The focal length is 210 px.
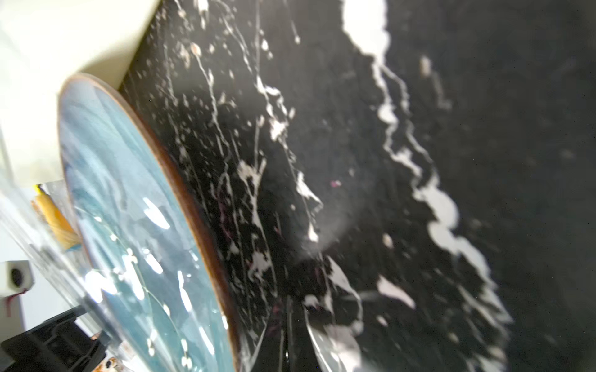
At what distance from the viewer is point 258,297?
104mm

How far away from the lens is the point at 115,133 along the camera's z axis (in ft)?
0.340

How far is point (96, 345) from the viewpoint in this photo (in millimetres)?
215

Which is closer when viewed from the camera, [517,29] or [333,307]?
[517,29]

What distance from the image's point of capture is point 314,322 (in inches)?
2.98

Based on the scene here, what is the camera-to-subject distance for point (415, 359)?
0.213 ft

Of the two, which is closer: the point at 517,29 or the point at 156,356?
the point at 517,29

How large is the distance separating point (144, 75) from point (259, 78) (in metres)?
0.076

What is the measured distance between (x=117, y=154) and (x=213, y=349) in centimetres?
11.5

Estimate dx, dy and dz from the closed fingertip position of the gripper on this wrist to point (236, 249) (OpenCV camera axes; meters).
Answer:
(-0.027, -0.023, 0.009)

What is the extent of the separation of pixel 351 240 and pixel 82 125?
0.148 metres

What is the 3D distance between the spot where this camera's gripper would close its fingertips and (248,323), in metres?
0.035

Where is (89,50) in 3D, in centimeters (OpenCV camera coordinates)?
(-9.5, -6.2, 9.9)

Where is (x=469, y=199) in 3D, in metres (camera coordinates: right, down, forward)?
(0.043, 0.002, 0.049)

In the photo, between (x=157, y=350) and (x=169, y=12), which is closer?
(x=169, y=12)

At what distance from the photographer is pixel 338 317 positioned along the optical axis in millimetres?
78

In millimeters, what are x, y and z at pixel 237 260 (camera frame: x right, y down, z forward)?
(-26, 34, 106)

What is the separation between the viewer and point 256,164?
83 millimetres

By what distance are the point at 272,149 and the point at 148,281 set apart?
0.141 m

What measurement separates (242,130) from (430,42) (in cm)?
6.3

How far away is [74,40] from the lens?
0.306 ft

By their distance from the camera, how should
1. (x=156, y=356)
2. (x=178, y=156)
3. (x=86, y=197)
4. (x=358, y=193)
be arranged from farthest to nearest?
(x=156, y=356), (x=86, y=197), (x=178, y=156), (x=358, y=193)

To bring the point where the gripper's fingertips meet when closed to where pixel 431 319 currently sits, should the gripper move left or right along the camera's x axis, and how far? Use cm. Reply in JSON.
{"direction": "right", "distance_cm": 4.0}

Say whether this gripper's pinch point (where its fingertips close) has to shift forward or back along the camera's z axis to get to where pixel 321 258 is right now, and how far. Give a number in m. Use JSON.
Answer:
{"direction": "back", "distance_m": 0.019}

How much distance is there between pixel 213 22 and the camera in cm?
7.9

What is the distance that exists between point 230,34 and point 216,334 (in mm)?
134

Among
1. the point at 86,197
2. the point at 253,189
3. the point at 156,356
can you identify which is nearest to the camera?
the point at 253,189
